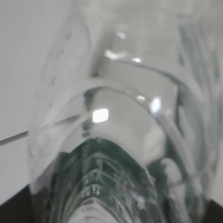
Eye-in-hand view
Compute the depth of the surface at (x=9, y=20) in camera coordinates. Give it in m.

0.308 meters

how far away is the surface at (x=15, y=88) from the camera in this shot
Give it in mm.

320 millimeters

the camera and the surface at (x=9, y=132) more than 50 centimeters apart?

No

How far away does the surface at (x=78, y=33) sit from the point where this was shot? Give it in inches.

13.3 inches

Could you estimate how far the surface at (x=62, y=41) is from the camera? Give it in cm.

33.7 centimeters

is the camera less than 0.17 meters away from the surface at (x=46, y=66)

No

